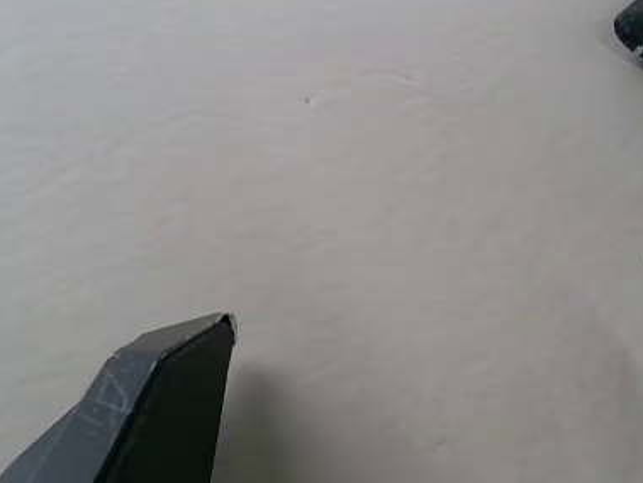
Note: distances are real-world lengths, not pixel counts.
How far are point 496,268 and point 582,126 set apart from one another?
0.195ft

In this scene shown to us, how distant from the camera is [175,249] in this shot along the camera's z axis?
0.130 m

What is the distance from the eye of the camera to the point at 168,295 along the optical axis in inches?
4.85

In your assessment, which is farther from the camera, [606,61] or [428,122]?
[606,61]

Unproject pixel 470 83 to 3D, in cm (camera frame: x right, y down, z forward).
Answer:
(3.8, -4.0, 17.4)

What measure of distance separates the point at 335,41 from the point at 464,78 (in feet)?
0.111

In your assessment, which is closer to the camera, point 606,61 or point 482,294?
point 482,294

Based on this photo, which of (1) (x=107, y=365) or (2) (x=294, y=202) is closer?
(1) (x=107, y=365)

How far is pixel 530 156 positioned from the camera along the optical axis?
0.160 meters

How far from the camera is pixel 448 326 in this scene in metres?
0.126

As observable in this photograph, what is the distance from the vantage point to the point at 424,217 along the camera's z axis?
14.3 centimetres

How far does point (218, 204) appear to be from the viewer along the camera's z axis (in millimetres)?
138

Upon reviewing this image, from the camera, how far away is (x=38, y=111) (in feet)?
0.487

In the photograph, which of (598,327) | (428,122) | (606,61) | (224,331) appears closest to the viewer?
(224,331)

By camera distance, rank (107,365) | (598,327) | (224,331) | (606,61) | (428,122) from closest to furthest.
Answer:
(107,365)
(224,331)
(598,327)
(428,122)
(606,61)

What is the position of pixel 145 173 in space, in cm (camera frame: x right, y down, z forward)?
(-3.5, -1.3, 14.1)

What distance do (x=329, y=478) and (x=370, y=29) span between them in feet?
0.397

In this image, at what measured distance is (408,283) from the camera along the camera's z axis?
13.1cm

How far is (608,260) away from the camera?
5.57 inches

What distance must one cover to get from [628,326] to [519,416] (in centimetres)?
3.4

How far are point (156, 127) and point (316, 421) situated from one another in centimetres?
7.3

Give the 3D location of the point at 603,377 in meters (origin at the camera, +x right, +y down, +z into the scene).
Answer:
(0.053, 0.025, 0.121)

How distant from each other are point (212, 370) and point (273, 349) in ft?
0.092
